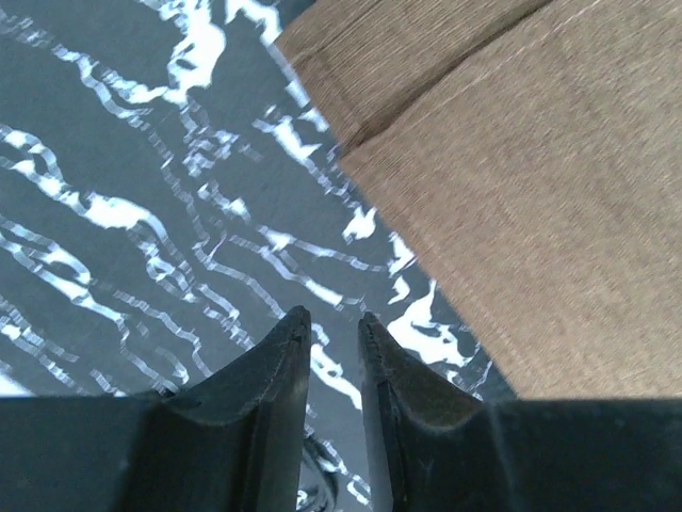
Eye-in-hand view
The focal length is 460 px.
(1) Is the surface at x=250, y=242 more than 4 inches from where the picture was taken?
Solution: Yep
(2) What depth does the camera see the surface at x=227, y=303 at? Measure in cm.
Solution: 20.8 centimeters
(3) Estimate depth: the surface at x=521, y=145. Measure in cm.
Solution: 14.2 centimeters
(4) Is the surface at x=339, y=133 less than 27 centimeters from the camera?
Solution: Yep
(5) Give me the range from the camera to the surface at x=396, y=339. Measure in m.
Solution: 0.111 meters
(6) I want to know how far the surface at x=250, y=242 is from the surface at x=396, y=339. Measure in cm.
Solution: 9.2 centimeters
